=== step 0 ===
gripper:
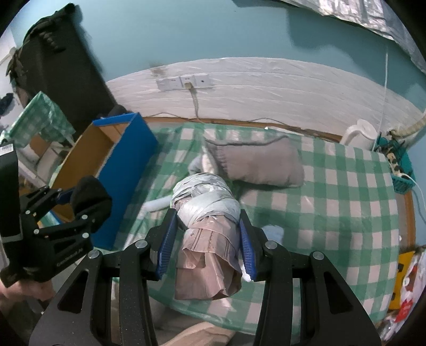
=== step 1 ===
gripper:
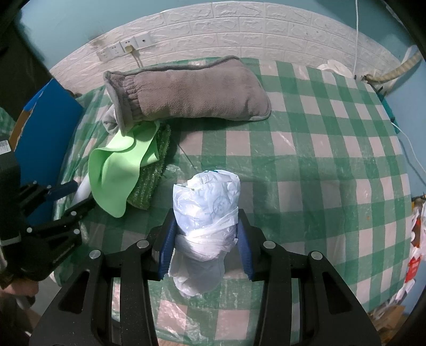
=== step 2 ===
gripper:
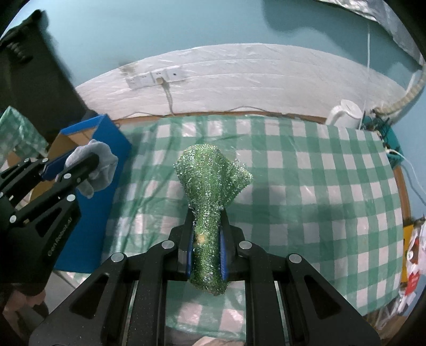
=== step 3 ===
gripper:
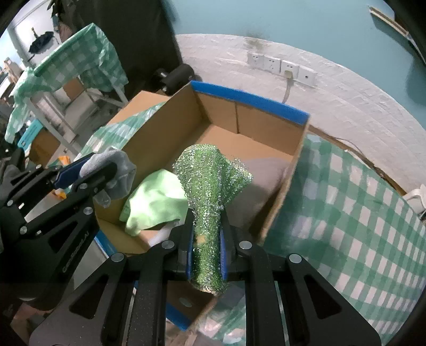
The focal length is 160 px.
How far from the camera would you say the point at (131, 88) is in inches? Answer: The distance between the lens and the point at (131, 88) is 30.7 inches.
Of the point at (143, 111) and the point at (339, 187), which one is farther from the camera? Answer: In terms of distance to the camera, between the point at (339, 187) and the point at (143, 111) the larger belongs to the point at (143, 111).
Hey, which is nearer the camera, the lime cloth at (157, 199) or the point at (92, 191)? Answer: Measured from the camera, the closer of the lime cloth at (157, 199) and the point at (92, 191) is the point at (92, 191).
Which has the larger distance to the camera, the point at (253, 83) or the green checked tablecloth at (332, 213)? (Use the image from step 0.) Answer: Of the point at (253, 83) and the green checked tablecloth at (332, 213), the more distant from the viewpoint is the point at (253, 83).
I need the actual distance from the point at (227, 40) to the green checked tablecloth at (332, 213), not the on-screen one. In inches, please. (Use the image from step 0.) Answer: In the real scene, the point at (227, 40) and the green checked tablecloth at (332, 213) are separated by 28.5 inches, point to point.
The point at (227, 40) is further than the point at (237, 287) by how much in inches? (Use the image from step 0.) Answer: The distance from the camera to the point at (227, 40) exceeds that to the point at (237, 287) by 17.8 inches.
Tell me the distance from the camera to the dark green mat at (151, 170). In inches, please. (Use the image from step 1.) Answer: The distance from the camera to the dark green mat at (151, 170) is 7.3 inches.
